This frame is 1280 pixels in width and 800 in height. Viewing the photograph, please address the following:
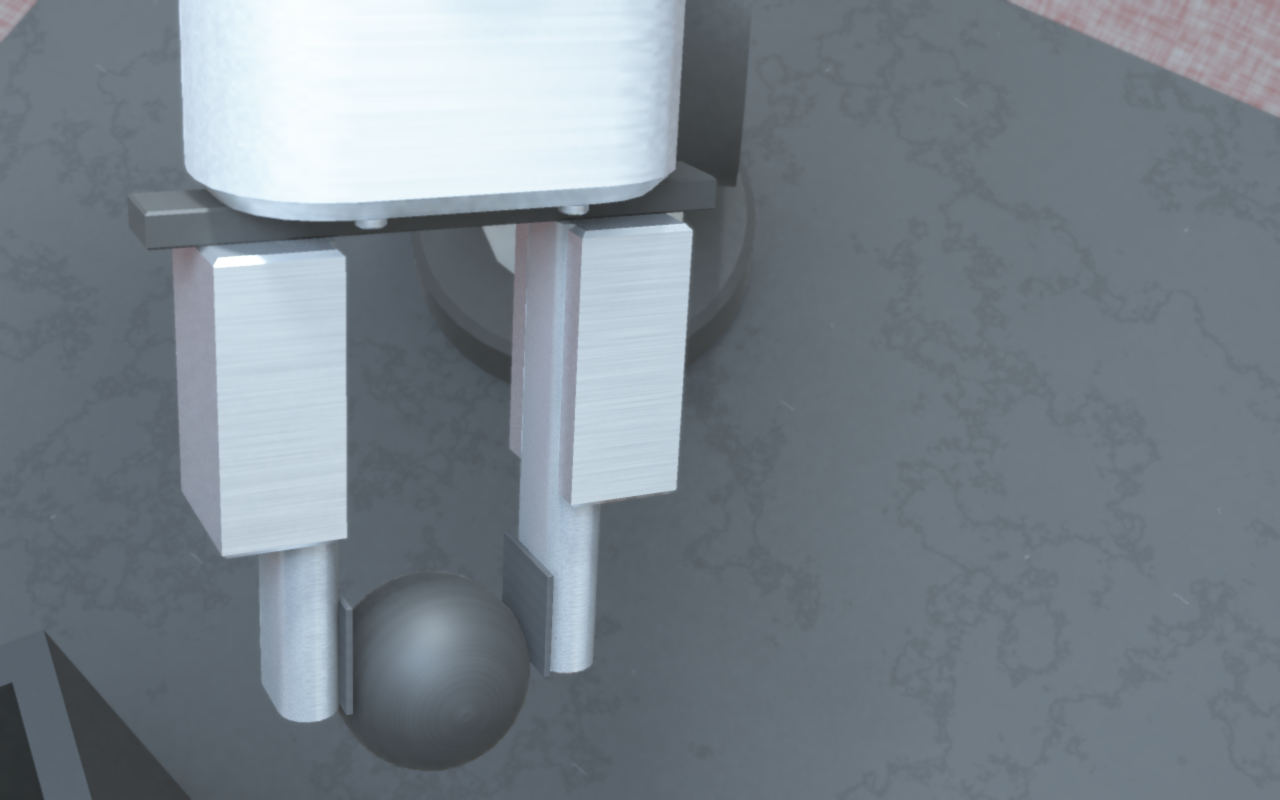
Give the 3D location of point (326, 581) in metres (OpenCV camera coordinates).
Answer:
(-0.052, 0.030, 0.302)

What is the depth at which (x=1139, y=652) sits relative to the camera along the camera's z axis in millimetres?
707

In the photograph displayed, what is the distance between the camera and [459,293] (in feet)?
2.41

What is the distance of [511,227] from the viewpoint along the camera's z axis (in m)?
0.70

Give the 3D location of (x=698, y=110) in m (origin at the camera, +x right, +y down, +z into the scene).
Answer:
(0.019, -0.095, 0.598)

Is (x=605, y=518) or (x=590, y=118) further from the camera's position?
(x=605, y=518)

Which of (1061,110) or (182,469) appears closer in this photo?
(182,469)

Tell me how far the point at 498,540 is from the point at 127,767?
0.22 m

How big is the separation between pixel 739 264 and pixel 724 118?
148mm

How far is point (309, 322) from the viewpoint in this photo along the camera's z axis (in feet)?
0.92

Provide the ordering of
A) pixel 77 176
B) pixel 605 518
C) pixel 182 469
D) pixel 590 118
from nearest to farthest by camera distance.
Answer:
pixel 590 118 → pixel 182 469 → pixel 605 518 → pixel 77 176

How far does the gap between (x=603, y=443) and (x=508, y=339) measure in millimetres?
416

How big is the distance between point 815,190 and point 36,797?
419 millimetres

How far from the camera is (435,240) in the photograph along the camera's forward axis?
74.5 cm

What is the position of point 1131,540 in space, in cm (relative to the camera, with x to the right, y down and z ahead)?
(19.7, 5.6, 72.8)

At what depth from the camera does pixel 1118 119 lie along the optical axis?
0.82m

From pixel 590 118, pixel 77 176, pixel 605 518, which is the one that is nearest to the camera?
pixel 590 118

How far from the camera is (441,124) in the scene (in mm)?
271

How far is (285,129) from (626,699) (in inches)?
18.17

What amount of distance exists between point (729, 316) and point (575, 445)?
17.75 inches

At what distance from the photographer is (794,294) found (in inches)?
30.53

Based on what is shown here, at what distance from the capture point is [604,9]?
10.90 inches
